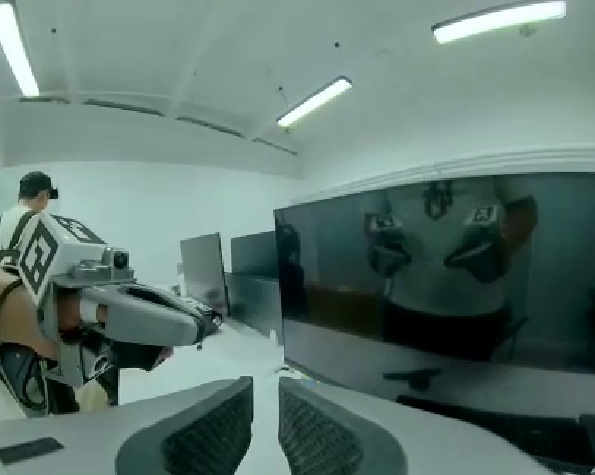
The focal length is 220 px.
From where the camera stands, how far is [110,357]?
0.509 feet

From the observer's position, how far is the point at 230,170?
147.65 inches

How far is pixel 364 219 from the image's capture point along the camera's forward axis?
337 mm

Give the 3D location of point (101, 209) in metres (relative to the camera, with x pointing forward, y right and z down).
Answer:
(2.294, -2.595, -0.468)

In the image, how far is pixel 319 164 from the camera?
446.6cm

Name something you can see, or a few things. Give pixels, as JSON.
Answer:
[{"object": "dark monitor", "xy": [481, 275]}]

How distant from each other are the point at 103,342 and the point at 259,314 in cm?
78.6

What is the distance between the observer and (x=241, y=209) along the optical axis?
3798mm

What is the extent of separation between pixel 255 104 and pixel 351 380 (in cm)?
397.1

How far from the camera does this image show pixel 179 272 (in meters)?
2.166

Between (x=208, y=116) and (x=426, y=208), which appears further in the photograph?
(x=208, y=116)

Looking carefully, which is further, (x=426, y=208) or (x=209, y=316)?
(x=209, y=316)

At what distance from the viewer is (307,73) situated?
9.136ft

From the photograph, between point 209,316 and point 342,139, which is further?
point 342,139

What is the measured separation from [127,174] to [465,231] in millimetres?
3622

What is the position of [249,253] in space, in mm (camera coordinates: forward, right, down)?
(1246, -278, 91)

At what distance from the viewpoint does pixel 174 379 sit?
0.523 meters

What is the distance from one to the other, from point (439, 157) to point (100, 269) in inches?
143.74
